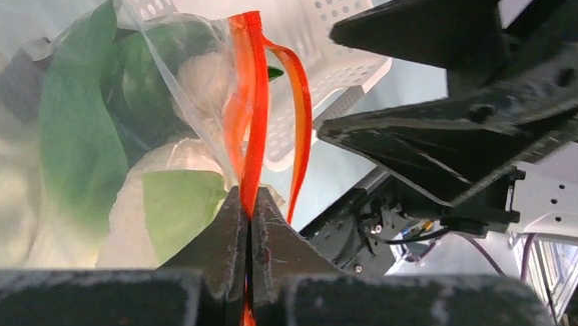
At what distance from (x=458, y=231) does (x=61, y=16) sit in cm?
46.6

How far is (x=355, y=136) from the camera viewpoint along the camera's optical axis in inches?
8.67

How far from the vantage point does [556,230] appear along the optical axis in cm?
45.5

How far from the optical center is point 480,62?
0.789 feet

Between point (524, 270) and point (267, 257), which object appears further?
point (524, 270)

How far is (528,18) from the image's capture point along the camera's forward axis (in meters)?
0.226

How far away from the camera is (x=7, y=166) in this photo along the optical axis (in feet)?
0.881

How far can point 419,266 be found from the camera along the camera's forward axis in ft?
2.077

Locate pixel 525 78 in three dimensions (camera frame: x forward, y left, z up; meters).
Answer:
(0.177, -0.094, 0.034)

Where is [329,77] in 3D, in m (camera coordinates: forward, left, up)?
(0.475, -0.043, 0.095)

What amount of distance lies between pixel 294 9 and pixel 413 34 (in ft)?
0.809

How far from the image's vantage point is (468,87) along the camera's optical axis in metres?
0.247

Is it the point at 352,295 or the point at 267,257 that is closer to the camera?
the point at 352,295

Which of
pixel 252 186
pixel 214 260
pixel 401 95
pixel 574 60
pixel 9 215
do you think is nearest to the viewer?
pixel 214 260

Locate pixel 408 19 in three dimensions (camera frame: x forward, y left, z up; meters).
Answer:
(0.251, -0.068, 0.083)

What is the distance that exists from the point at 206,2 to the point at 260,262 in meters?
0.370

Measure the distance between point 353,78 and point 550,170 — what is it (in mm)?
522

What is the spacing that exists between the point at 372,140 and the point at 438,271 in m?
0.508

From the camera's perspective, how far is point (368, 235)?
544 mm

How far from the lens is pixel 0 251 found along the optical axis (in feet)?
0.897

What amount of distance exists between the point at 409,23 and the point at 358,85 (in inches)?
6.97

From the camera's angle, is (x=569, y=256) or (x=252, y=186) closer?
(x=252, y=186)

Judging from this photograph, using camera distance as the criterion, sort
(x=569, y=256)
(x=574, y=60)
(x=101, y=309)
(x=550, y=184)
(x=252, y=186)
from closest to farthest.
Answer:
(x=101, y=309) < (x=252, y=186) < (x=574, y=60) < (x=550, y=184) < (x=569, y=256)
